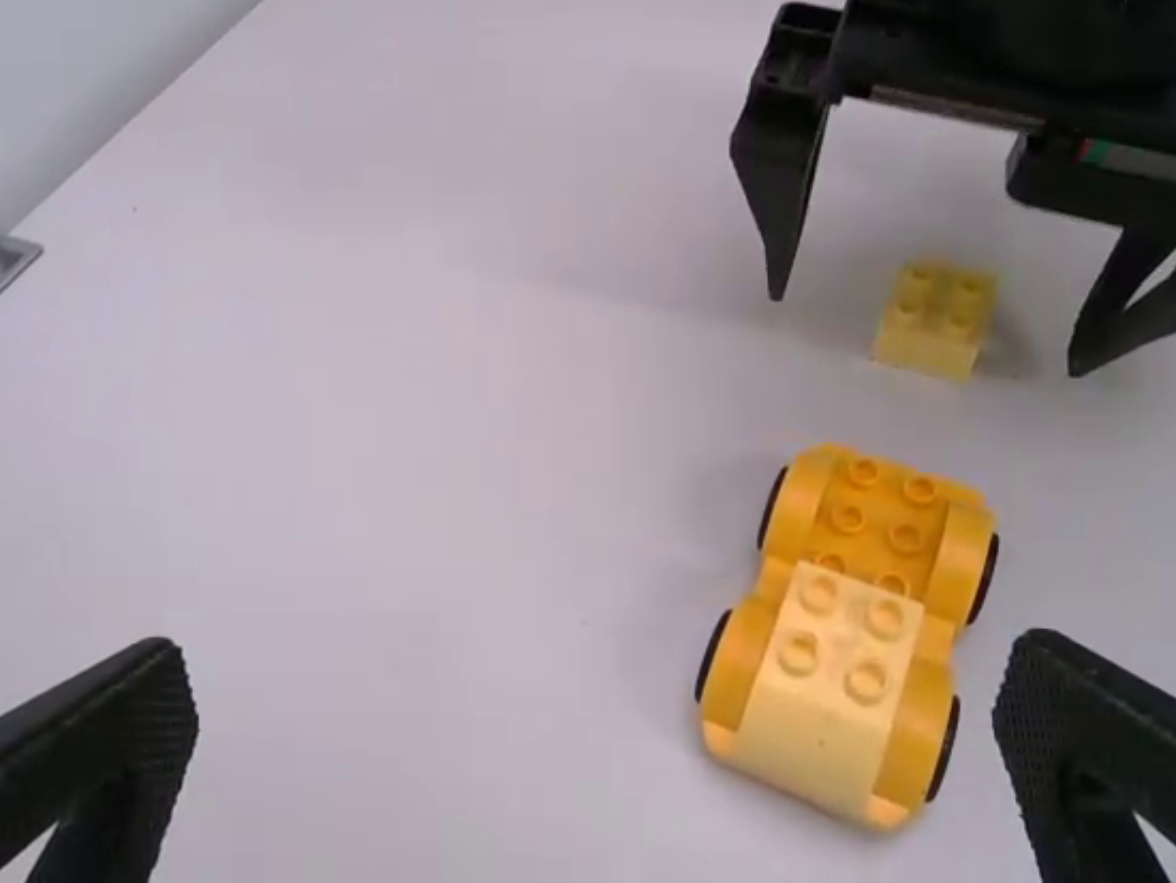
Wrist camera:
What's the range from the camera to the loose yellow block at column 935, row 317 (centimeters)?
That's 27.5 centimeters.
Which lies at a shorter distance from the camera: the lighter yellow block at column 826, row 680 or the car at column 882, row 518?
The lighter yellow block is nearer.
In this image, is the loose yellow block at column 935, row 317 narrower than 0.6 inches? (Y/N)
N
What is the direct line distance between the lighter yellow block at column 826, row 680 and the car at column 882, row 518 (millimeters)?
It comes to 58 millimeters.
